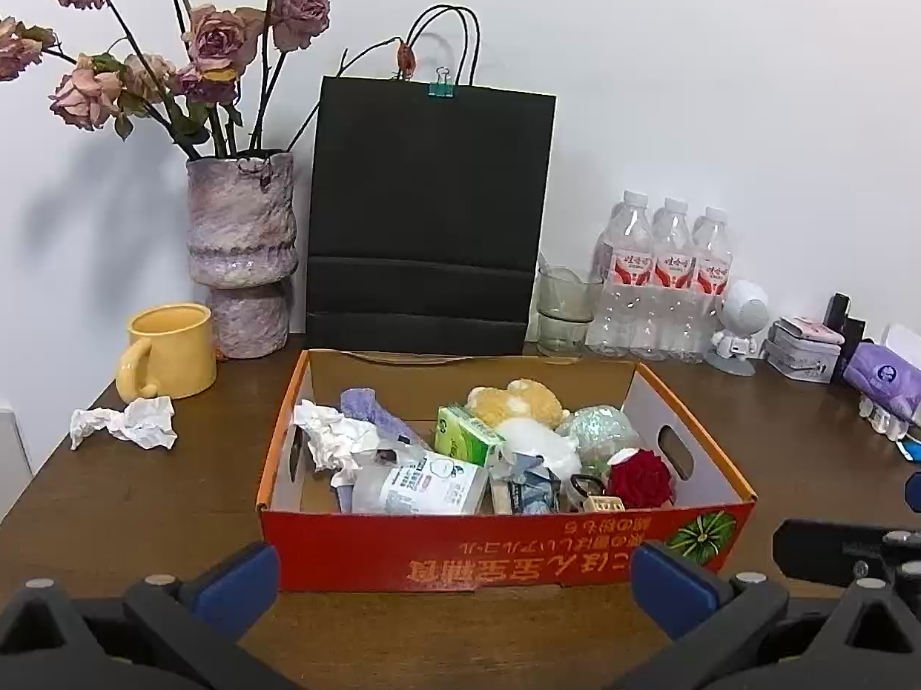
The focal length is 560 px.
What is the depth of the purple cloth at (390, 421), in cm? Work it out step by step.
Real size ≈ 8.5 cm
Opposite edges: (341, 392), (424, 441)
Size in the image = sqrt((424 - 341)^2 + (441 - 392)^2) = 96 px
Distance = focal length * real size / size in the image = 560 * 8.5 / 96 = 49.6 cm
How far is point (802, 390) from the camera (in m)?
0.724
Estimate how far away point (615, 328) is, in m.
0.725
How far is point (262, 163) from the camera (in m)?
0.526
